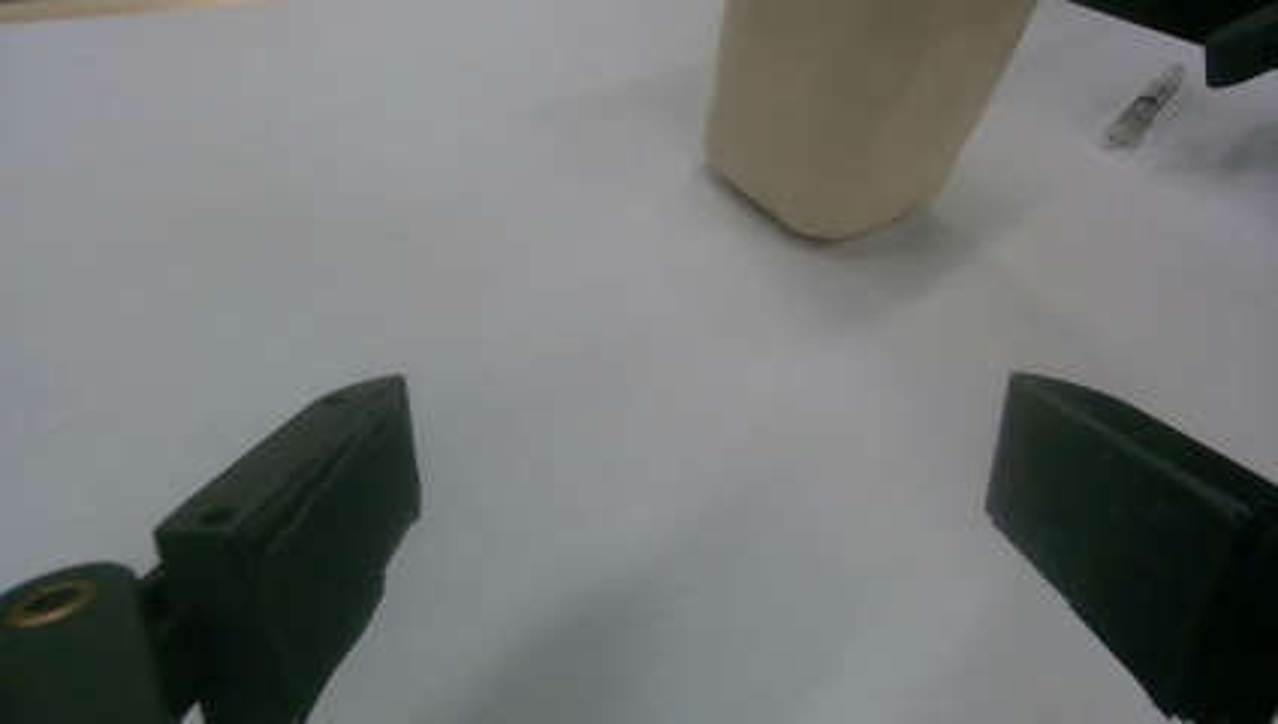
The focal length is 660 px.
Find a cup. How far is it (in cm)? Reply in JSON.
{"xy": [860, 104], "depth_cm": 20.1}
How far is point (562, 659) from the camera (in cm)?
13.9
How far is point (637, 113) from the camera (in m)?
0.309
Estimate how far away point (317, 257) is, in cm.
21.6
